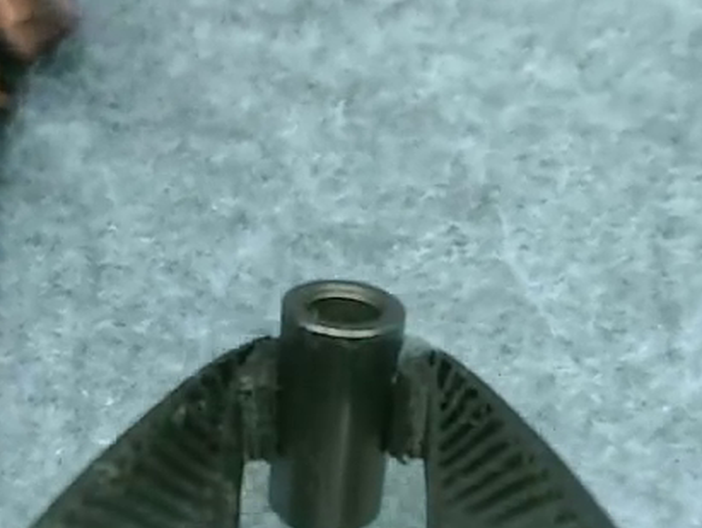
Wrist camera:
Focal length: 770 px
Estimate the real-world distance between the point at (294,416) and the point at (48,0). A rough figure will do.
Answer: Roughly 81 millimetres
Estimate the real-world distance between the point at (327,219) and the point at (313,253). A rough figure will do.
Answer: Roughly 7 millimetres
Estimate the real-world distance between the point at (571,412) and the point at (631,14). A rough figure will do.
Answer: Roughly 73 millimetres
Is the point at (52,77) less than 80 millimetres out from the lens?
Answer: No
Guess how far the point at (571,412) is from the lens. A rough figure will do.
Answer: Roughly 142 millimetres
